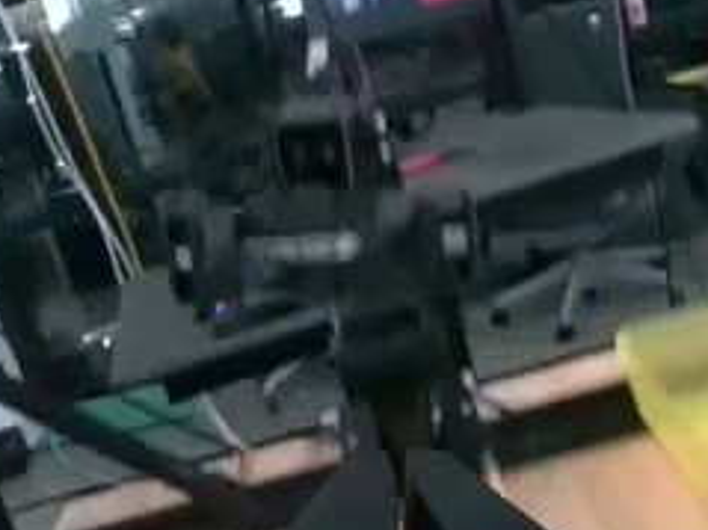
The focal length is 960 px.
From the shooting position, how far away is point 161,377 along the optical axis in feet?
3.73

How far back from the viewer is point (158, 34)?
3532 mm

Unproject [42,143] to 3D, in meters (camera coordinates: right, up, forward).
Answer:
(-1.131, 0.440, 3.561)

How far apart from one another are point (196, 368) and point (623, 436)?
0.52 metres

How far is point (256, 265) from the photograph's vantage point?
0.58 m

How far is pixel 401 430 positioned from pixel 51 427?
0.28 metres

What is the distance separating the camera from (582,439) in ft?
2.65

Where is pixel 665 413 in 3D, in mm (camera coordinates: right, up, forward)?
(219, -106, 716)

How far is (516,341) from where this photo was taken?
3209 mm

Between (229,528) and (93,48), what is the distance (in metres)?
3.02

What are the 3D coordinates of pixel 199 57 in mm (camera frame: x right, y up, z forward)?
(-554, 736, 3557)

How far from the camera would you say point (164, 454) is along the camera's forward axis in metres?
0.80

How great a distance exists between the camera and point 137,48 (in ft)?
11.61

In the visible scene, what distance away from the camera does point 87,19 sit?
3.51m

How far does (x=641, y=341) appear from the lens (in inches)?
31.00

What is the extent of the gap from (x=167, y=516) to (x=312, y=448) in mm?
151
